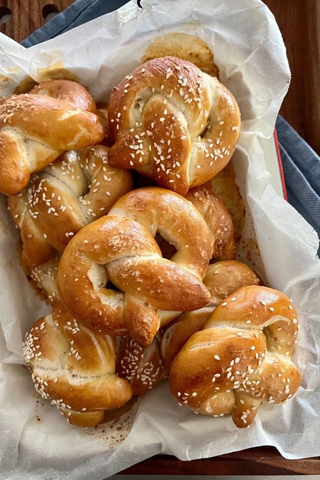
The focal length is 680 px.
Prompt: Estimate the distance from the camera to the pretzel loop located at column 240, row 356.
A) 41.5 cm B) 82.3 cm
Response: A)

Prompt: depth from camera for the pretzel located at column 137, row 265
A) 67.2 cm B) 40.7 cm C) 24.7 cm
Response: B)

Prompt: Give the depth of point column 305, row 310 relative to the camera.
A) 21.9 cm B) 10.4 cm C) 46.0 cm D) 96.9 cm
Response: C)

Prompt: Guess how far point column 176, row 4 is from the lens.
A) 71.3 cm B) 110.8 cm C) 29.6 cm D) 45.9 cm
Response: D)

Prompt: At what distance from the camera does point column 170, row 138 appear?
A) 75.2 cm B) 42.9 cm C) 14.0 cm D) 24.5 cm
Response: B)

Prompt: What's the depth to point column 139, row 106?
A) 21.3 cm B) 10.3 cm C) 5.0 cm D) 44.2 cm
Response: D)

